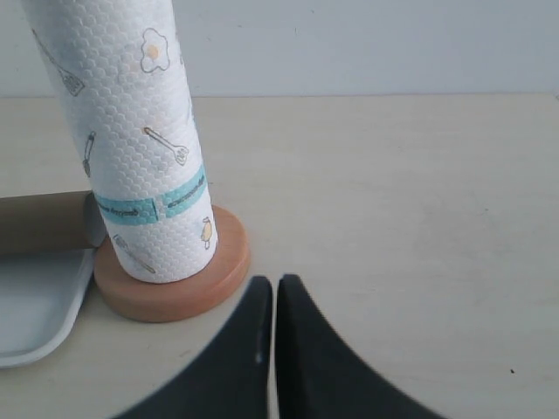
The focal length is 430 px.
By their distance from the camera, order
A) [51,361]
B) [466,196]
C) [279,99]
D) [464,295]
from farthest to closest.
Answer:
1. [279,99]
2. [466,196]
3. [464,295]
4. [51,361]

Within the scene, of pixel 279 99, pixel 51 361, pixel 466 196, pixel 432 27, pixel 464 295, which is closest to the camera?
pixel 51 361

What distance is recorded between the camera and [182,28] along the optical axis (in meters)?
0.613

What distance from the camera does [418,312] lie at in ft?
1.071

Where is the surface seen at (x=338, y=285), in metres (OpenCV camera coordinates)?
(0.049, 0.076, 0.352)

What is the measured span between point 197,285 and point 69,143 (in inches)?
13.60

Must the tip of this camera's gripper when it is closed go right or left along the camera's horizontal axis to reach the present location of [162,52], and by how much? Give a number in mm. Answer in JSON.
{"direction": "left", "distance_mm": 62}

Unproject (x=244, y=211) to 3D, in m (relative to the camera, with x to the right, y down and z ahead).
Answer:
(-0.034, 0.020, 0.436)

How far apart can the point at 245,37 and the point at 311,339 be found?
0.591 m

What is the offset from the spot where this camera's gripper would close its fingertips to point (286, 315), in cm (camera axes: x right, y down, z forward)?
(0.2, -0.5, -2.6)

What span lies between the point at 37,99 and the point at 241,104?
1.081ft

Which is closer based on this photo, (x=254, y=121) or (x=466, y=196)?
(x=466, y=196)

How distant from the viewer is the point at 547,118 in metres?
0.577

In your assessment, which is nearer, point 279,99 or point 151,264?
point 151,264

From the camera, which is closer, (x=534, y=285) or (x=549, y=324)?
(x=549, y=324)

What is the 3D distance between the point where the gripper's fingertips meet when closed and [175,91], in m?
0.171

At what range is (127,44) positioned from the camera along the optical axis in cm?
22.1

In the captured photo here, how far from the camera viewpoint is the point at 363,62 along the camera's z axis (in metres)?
0.628

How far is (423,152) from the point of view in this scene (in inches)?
20.36

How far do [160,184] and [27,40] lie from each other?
0.512m

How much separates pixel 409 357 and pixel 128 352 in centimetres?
19.6

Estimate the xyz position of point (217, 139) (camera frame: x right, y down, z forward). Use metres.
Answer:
(-0.079, -0.069, 0.564)

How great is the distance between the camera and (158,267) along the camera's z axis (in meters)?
0.318

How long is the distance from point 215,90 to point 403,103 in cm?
28.5

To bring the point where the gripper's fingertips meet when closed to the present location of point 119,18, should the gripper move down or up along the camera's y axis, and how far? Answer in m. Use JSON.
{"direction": "up", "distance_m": 0.117}

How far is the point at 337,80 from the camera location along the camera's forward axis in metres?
0.647

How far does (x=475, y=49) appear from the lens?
0.609m
